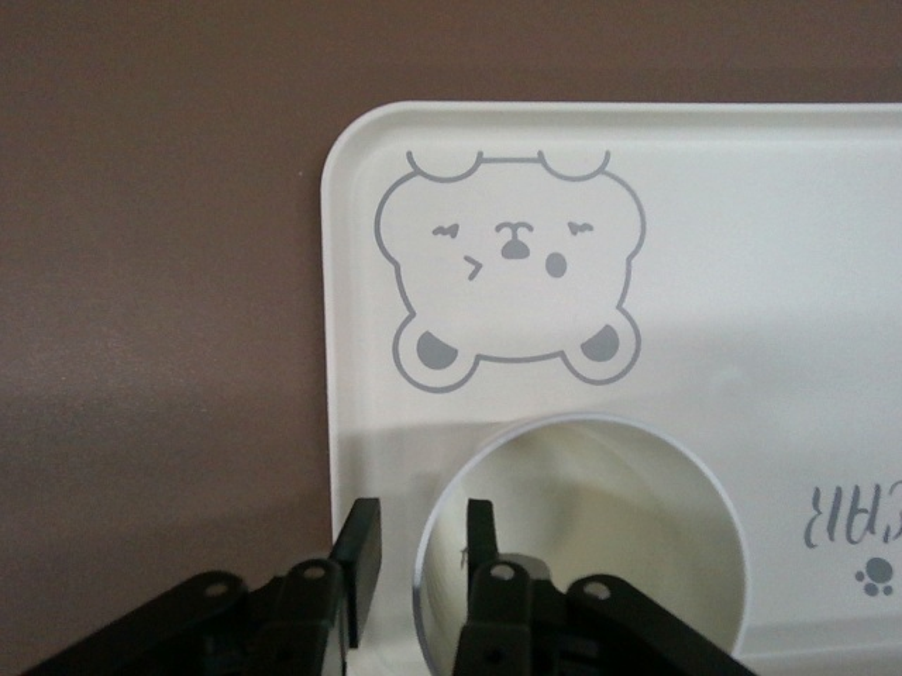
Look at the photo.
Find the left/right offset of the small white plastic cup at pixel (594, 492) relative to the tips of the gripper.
Right by 6.0 centimetres.
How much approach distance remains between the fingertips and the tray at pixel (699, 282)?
5.7 centimetres.
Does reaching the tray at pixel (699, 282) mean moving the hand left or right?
Right.
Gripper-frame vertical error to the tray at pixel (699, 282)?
Up by 8.2 centimetres.
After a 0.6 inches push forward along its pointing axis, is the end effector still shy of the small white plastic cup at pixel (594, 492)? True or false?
True.
